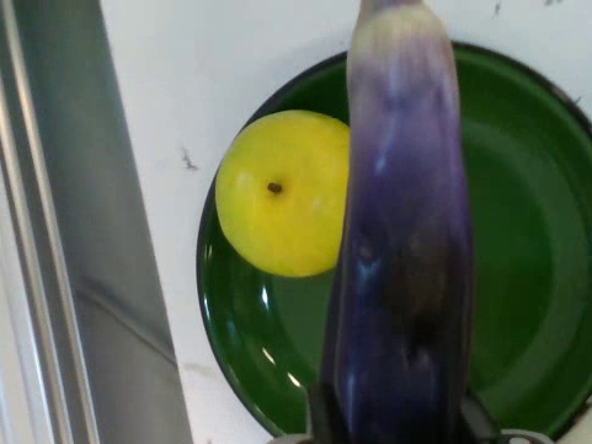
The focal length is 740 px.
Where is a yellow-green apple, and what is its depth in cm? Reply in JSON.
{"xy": [286, 191], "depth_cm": 35.5}
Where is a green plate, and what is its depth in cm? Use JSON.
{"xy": [549, 247], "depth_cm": 36.2}
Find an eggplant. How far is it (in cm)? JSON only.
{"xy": [401, 271], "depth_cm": 15.6}
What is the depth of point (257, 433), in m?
0.45
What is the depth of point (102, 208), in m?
0.70
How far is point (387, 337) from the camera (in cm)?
15.8
